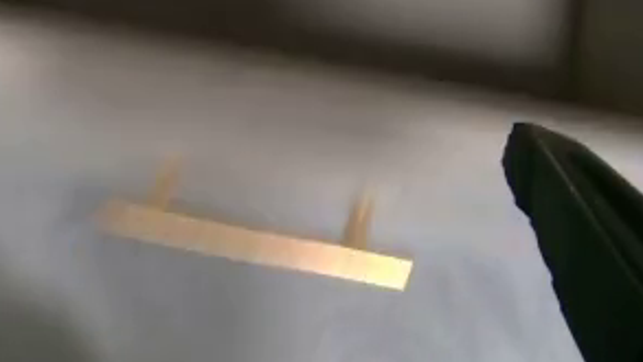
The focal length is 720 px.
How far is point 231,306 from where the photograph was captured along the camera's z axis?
775 millimetres

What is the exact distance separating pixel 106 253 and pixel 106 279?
2.9cm

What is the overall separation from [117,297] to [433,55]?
0.472 meters

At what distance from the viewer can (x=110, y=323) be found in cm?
76.2

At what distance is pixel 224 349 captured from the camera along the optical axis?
776 mm

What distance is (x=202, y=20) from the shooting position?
1.395ft

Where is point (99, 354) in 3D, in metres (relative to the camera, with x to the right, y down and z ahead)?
(-0.244, 0.191, 0.766)

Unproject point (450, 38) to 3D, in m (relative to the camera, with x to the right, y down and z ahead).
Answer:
(0.073, -0.084, 0.442)

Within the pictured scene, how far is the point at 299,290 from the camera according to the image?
30.56 inches

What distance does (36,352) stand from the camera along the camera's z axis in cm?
75.8

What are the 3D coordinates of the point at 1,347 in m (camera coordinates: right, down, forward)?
(-0.353, 0.186, 0.750)

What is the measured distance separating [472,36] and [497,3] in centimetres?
2.4

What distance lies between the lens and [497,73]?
445 millimetres

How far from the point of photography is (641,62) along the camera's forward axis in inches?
14.16

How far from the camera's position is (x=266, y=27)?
43.0 centimetres
